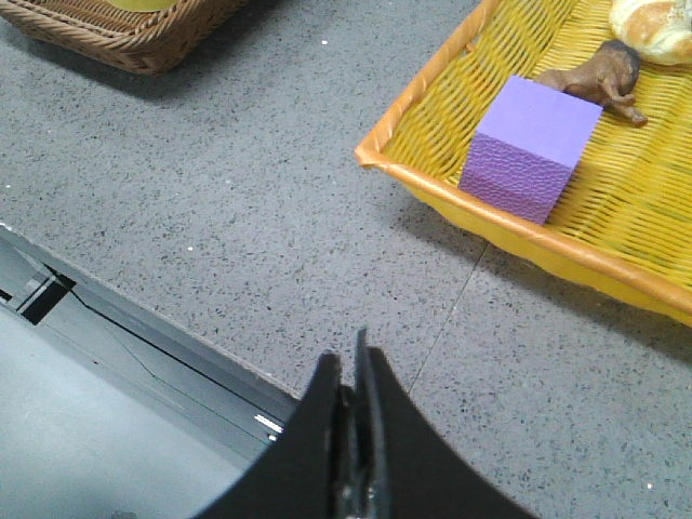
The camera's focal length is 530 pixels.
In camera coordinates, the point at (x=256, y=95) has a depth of 0.454 metres.
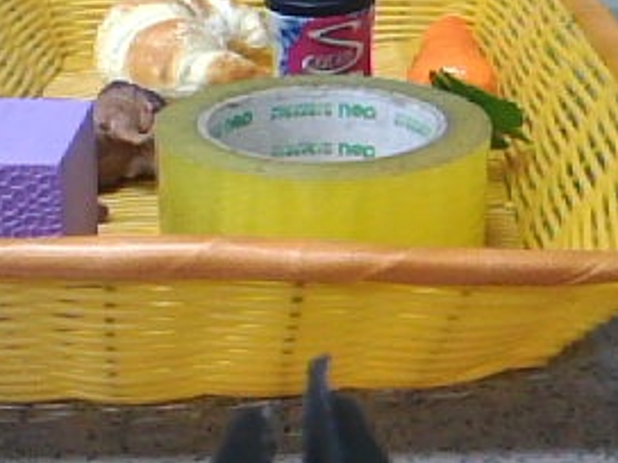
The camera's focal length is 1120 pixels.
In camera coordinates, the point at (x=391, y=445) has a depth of 0.299 metres.
